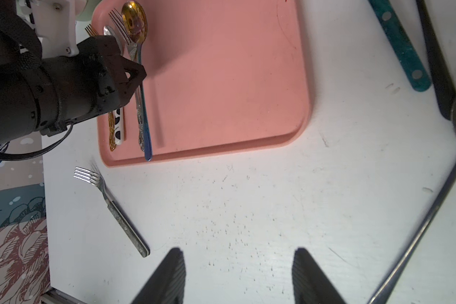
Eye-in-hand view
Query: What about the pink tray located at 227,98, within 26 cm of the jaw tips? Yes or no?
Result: Yes.
